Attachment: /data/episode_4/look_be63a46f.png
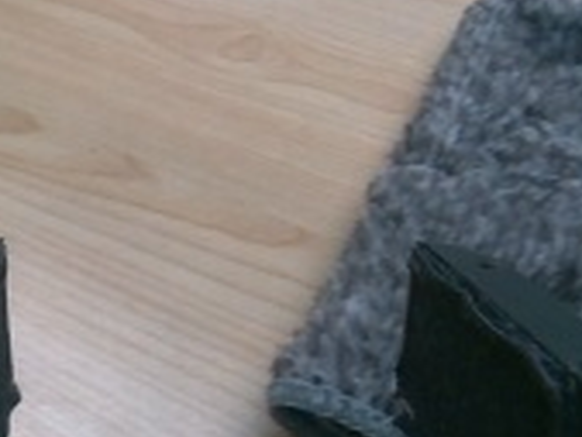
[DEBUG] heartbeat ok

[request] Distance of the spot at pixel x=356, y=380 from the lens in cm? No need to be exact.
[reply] 14
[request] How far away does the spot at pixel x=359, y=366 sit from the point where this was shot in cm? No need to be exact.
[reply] 14
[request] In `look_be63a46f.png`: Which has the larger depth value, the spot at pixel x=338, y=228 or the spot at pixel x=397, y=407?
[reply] spot at pixel x=338, y=228
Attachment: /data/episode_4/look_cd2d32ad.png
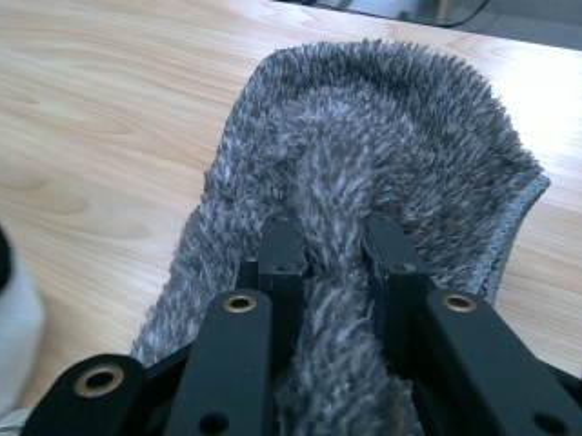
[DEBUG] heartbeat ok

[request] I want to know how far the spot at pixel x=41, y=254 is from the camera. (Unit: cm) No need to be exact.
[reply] 22
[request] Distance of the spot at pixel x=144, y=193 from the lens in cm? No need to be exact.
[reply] 24
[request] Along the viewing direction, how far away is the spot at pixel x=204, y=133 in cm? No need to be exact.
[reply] 27
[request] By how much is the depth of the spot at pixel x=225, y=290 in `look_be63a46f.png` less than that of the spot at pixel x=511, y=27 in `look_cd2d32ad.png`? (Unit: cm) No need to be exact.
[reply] 116
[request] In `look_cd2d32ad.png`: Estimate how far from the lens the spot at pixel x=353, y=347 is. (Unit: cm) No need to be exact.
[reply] 8
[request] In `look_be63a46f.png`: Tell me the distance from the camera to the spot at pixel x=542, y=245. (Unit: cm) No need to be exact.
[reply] 16
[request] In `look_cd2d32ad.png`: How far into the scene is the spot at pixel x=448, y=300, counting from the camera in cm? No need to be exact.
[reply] 7
